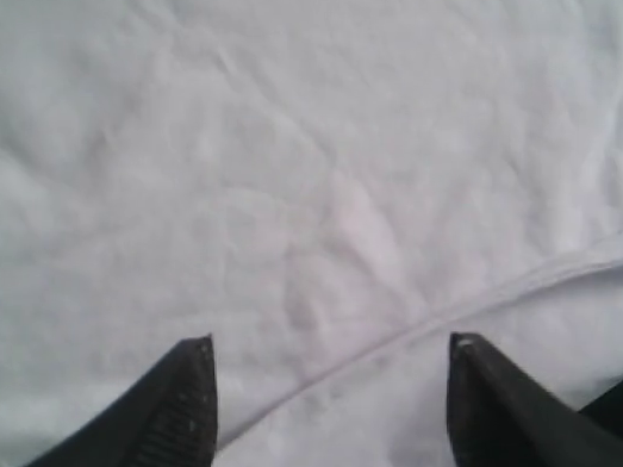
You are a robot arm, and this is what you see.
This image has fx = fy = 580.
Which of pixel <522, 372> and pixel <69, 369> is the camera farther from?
pixel <69, 369>
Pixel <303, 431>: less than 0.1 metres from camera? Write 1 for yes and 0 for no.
0
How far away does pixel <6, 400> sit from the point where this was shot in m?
0.202
